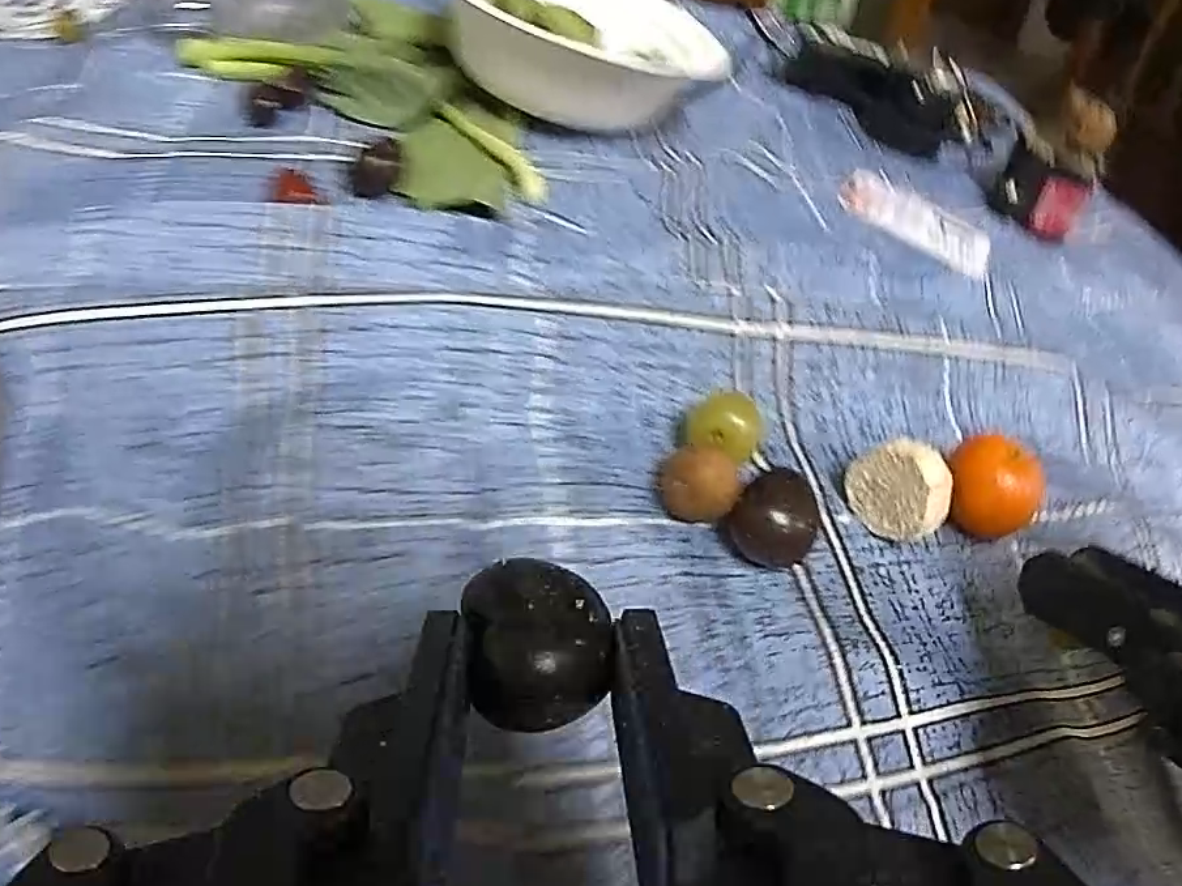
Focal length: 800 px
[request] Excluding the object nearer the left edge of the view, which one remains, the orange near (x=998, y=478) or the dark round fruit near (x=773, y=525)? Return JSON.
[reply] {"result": "the orange"}
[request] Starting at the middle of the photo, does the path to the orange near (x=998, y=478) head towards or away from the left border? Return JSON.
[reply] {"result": "away from"}
